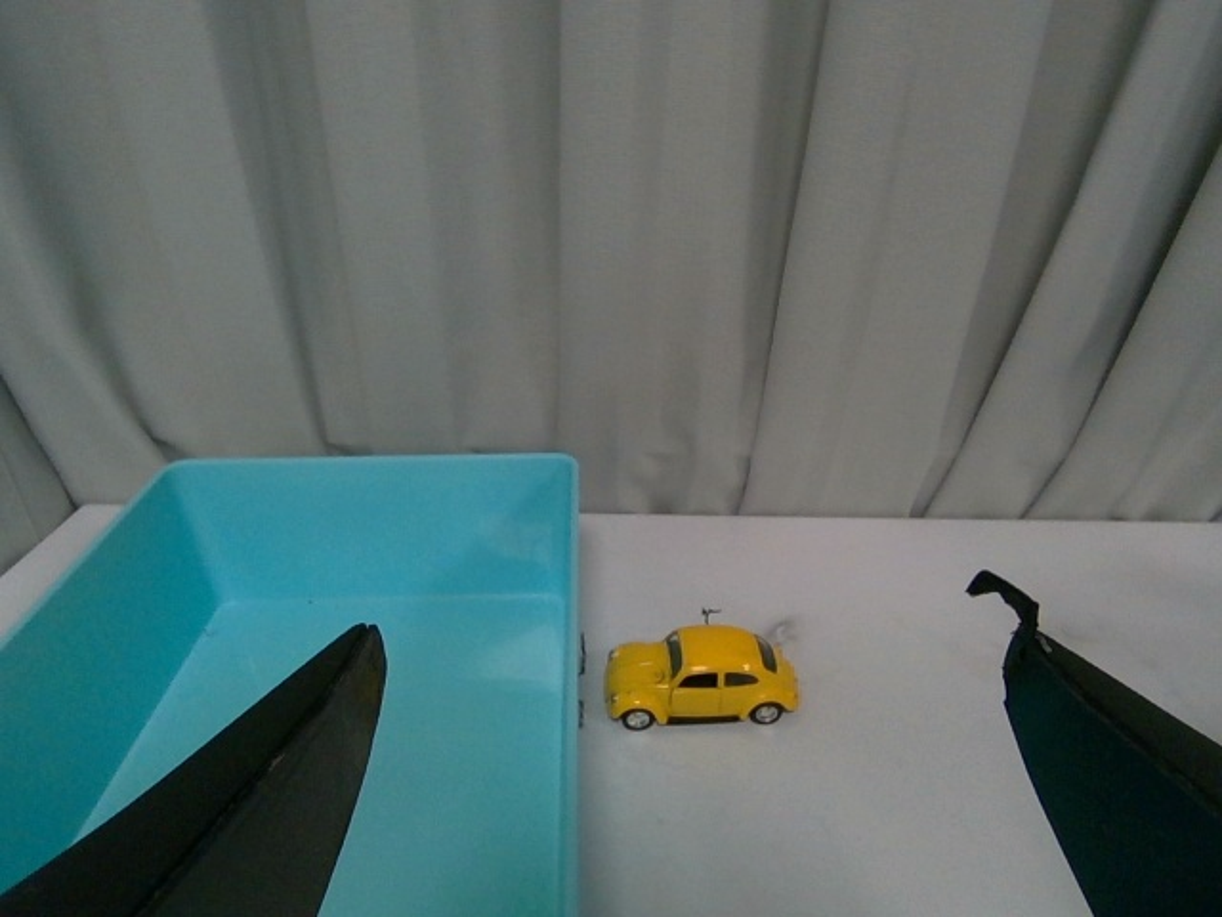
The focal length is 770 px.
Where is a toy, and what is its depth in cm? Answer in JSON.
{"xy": [715, 673], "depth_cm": 39.6}
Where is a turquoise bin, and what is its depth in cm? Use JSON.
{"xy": [239, 564], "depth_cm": 47.7}
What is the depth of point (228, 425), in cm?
52.6
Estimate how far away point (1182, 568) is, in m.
0.534
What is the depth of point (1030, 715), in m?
0.093
